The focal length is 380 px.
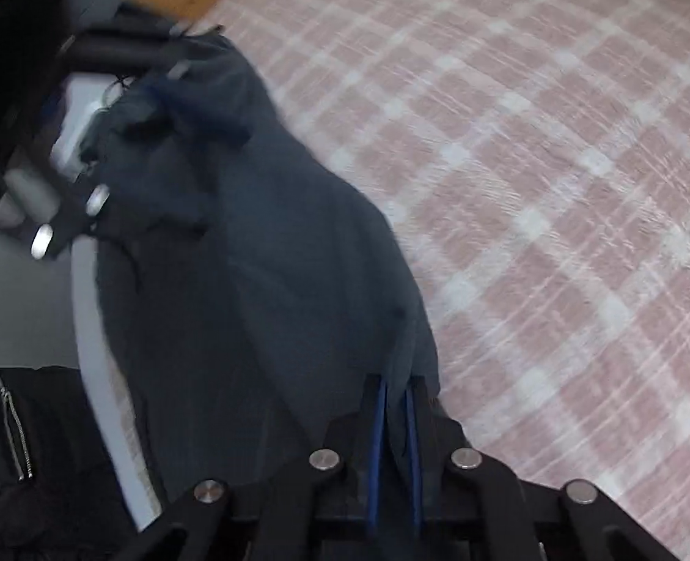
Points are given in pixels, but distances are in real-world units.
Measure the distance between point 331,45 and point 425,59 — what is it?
0.099 meters

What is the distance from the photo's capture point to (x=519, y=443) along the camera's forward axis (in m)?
0.136

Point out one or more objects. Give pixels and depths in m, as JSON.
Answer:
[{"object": "garment", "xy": [272, 257], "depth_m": 0.183}, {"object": "plaid cover", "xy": [638, 186], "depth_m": 0.129}]

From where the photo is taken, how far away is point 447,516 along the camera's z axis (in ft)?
0.194

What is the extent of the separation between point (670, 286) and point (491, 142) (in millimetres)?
114

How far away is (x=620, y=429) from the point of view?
0.114 m

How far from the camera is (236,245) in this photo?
0.195m

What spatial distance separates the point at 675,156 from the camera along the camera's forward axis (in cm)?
11.9

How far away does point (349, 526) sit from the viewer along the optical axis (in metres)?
0.061

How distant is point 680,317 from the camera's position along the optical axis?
0.109 m

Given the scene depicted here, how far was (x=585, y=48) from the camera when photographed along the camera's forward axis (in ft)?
0.504

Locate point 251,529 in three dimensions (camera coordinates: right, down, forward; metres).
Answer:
(-0.021, 0.051, 0.064)

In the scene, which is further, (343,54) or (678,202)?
(343,54)

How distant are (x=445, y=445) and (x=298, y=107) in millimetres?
259

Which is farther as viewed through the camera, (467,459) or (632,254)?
(632,254)

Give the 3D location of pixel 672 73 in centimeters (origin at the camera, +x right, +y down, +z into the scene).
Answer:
(17.1, -11.6, 12.1)

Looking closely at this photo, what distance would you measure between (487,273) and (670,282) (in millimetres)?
85

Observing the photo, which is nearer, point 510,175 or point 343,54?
point 510,175
